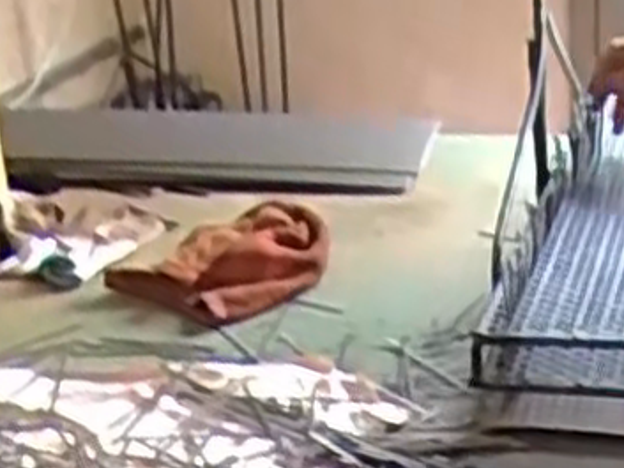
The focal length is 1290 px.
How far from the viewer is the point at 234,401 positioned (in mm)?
990

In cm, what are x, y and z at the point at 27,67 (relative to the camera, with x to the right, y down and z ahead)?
(-48.8, -28.5, 226.3)

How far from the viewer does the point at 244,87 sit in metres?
2.333

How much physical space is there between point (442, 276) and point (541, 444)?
0.396 meters

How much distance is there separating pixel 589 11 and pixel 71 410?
63.80 inches

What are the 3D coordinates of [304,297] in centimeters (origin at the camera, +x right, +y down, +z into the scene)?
(-0.6, 5.8, 118.1)

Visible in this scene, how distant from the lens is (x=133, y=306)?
1197 millimetres

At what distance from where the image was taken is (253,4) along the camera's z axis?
2.200 meters

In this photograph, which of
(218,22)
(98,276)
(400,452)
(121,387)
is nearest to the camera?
(400,452)

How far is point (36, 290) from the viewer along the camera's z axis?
126.7 cm

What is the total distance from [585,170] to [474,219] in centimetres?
11.9

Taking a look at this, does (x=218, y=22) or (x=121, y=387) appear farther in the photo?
(x=218, y=22)

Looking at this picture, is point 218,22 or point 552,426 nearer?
point 552,426

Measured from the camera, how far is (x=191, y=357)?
3.552ft

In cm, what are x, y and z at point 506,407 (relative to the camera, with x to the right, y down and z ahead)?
(13.9, 12.4, 91.0)

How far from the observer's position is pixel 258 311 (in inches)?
45.67

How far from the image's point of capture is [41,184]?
154.5 centimetres

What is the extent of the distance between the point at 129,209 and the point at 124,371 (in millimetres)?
445

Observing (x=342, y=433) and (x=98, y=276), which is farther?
(x=98, y=276)

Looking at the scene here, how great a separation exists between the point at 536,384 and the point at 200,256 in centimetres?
41.3

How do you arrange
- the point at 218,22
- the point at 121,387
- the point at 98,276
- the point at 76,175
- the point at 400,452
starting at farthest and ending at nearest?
the point at 218,22 > the point at 76,175 > the point at 98,276 > the point at 121,387 > the point at 400,452

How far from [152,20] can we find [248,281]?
1.243 m

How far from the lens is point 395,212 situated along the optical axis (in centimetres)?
128.1
